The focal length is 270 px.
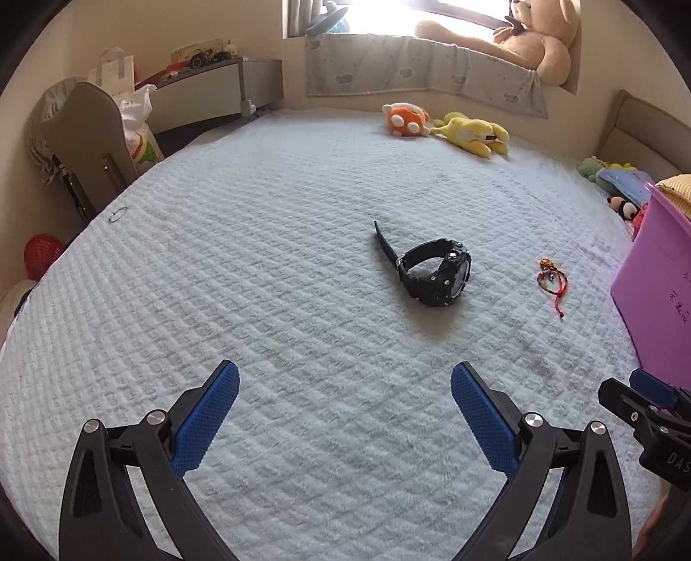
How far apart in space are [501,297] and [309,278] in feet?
0.657

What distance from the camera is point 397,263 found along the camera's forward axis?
0.254m

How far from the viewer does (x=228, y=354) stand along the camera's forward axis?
19.7 cm

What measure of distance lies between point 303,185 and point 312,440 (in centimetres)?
37.1

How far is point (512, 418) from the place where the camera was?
67 millimetres

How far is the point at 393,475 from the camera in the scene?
0.450 feet

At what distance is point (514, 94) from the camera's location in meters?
0.805

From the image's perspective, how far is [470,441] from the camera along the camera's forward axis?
15.0 cm

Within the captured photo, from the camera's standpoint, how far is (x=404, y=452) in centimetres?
14.8

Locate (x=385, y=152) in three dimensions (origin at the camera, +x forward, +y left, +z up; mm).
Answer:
(532, -89, 303)

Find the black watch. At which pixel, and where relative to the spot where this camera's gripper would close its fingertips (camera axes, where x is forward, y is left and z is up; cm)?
(434,274), offset (9.0, -7.7, 4.7)

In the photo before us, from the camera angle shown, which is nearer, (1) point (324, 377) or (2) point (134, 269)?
(1) point (324, 377)

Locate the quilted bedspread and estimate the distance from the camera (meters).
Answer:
(259, 281), 0.255 meters

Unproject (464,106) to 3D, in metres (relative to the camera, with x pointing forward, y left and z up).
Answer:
(0.920, -0.548, 0.839)

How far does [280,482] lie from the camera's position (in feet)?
0.431

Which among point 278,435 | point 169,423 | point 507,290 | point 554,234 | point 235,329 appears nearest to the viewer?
point 169,423

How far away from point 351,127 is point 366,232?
590mm

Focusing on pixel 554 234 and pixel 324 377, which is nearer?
pixel 324 377

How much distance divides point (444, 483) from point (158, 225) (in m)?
0.467
